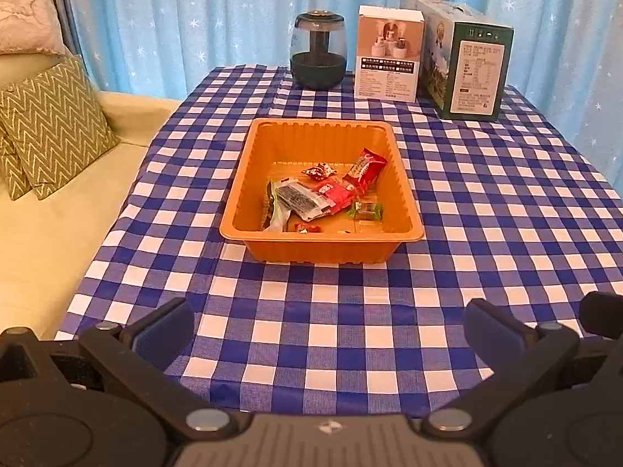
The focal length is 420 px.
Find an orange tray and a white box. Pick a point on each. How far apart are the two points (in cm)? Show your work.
Orange tray: at (280, 146), depth ≈ 63.7 cm
White box: at (391, 34), depth ≈ 78.3 cm
Difference across the image ≈ 32.2 cm
Depth difference = 78.3 - 63.7 = 14.6 cm
Straight-line distance = √(difference across the image² + depth difference²) = √(32.2² + 14.6²) = 35.4 cm
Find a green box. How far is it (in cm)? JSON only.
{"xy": [465, 58], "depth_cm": 72.5}
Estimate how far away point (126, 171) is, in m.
1.202
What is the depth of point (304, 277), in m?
0.462
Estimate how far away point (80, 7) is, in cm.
122.0
